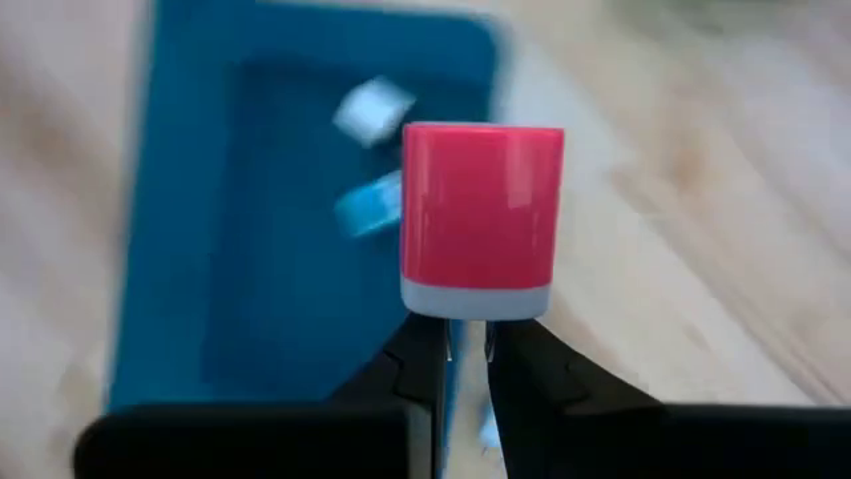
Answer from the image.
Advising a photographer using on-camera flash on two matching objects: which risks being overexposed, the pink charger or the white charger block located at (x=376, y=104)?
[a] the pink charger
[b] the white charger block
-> a
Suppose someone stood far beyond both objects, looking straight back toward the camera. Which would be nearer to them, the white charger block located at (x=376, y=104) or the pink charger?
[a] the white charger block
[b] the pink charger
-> a
